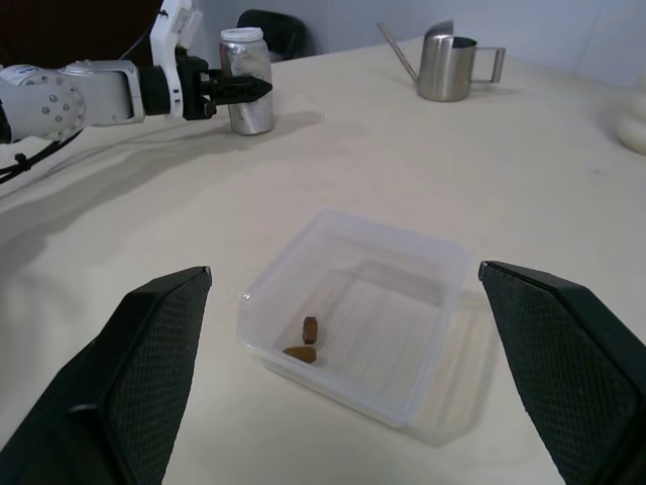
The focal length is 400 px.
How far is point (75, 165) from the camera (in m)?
0.448
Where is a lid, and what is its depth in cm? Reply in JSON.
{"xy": [245, 34], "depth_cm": 43.8}
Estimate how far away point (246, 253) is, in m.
0.323
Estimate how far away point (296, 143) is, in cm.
47.3
